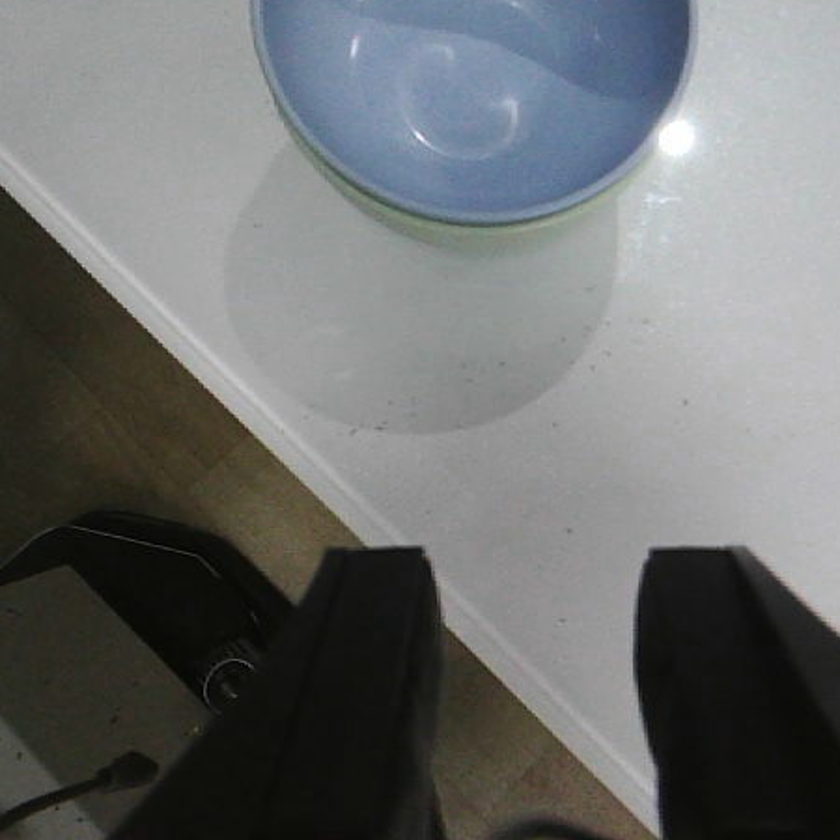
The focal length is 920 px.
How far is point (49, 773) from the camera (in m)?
0.62
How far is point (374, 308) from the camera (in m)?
0.33
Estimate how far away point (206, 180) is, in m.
0.34
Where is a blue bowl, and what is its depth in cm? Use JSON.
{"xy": [475, 83], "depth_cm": 34.1}
